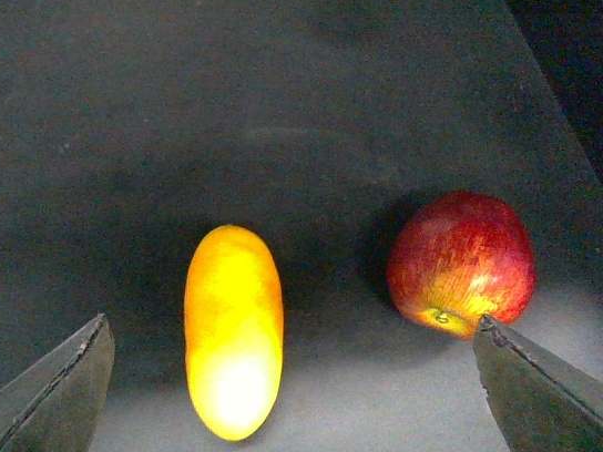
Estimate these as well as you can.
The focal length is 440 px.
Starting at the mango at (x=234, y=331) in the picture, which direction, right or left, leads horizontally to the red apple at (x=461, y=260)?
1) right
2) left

1) right

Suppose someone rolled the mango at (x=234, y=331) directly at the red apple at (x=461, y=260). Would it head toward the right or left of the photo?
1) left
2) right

2) right

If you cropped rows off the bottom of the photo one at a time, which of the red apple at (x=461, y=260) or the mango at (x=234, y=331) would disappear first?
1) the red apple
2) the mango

2) the mango

